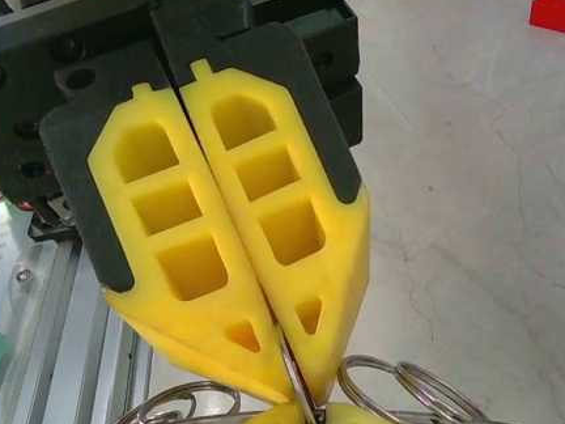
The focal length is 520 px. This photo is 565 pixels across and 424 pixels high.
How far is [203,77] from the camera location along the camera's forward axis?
10.2cm

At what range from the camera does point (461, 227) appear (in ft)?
0.958

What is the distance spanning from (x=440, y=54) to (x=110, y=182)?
359 millimetres

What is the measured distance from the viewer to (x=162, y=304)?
90mm

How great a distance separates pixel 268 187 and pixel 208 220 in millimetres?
15

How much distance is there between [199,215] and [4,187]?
6.0 cm

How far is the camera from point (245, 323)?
0.296 ft

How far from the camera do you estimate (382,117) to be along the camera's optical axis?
369 millimetres

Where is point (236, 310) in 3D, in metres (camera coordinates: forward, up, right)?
(0.090, -0.017, -0.008)

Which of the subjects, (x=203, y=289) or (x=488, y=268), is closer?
(x=203, y=289)

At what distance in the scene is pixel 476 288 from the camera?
0.265 meters

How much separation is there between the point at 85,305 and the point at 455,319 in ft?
0.731

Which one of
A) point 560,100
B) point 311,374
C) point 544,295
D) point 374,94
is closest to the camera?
point 311,374

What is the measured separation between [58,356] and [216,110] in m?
0.261

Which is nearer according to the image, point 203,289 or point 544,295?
point 203,289

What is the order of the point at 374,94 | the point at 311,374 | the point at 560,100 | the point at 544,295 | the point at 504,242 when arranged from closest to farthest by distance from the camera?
the point at 311,374 → the point at 544,295 → the point at 504,242 → the point at 560,100 → the point at 374,94

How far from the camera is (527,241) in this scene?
0.901 ft

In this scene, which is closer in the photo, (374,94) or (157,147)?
(157,147)

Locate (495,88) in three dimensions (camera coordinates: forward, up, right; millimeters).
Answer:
(359, 87, 150)

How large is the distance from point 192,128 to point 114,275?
0.031 meters

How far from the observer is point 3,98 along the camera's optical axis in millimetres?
113

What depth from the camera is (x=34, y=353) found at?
0.310 meters

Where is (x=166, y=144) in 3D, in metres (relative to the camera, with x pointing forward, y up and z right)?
(0.101, 0.013, -0.022)
